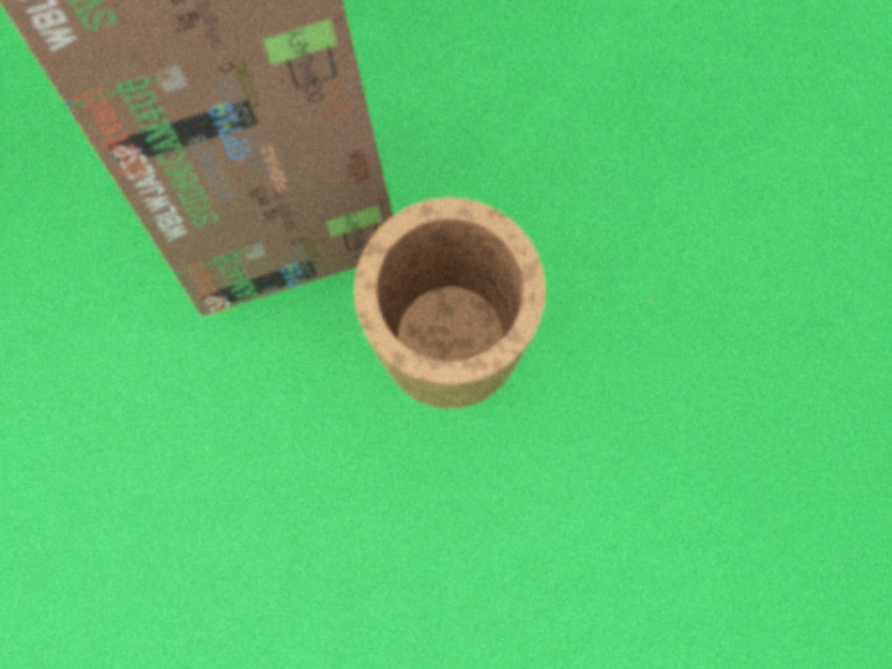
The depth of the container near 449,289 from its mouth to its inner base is 6 cm.
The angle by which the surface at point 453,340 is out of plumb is 90 degrees.
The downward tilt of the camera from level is 79 degrees.
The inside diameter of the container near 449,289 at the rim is 3 cm.
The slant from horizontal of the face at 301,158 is 78 degrees.
